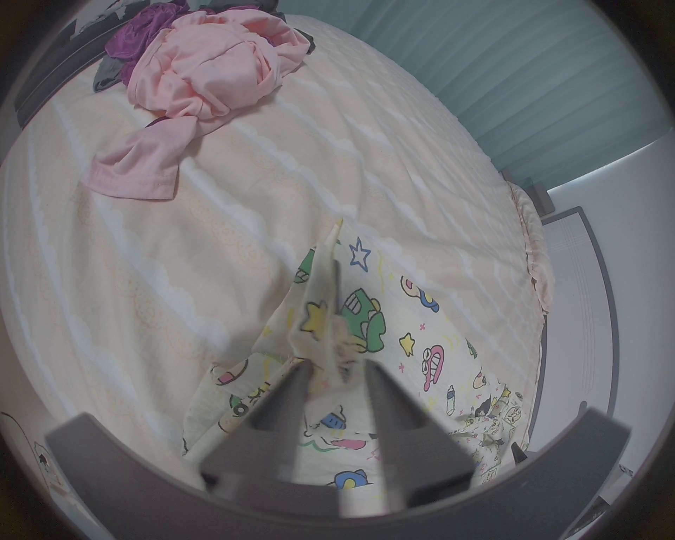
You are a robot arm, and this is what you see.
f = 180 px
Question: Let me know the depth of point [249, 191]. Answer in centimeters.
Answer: Looks like 13.3 cm.

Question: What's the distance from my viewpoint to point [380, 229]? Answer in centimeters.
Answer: Roughly 17.9 cm from the viewpoint.

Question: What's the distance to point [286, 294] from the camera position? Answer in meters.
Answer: It's roughly 0.124 m from the lens.

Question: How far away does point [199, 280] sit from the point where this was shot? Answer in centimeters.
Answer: The depth is 10.2 cm.

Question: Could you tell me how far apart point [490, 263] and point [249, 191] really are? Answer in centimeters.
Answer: Roughly 42.1 cm.

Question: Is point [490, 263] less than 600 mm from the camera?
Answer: Yes.

